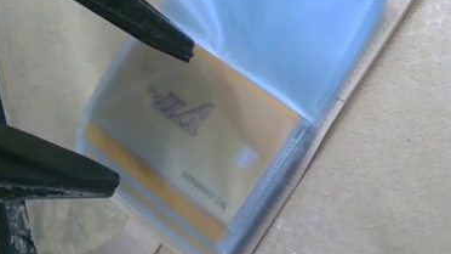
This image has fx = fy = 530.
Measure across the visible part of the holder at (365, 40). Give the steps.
Real span ≈ 10.1 cm
Edges: (118, 52), (306, 168)
Span in pixels = sqrt((306 - 118)^2 + (168 - 52)^2) = 221 px
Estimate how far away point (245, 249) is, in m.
0.240
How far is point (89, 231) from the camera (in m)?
0.270
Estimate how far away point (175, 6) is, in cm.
23.6
